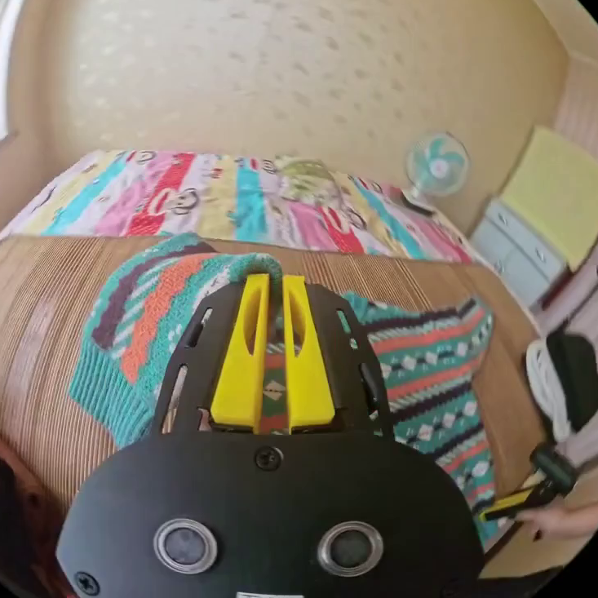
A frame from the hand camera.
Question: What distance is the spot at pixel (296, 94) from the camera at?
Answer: 96.7 cm

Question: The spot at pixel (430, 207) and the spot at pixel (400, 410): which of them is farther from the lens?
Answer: the spot at pixel (430, 207)

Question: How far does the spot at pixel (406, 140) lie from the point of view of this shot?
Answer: 122.9 cm

